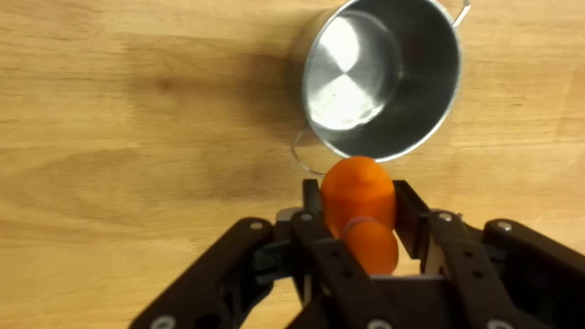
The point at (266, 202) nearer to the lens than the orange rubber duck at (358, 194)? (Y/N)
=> N
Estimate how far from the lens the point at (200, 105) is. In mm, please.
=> ~249 millimetres
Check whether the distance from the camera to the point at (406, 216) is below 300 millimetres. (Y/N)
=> Y
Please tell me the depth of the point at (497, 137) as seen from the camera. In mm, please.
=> ~311 millimetres
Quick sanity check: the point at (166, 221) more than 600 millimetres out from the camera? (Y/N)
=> N
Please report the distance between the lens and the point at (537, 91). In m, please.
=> ~0.302 metres
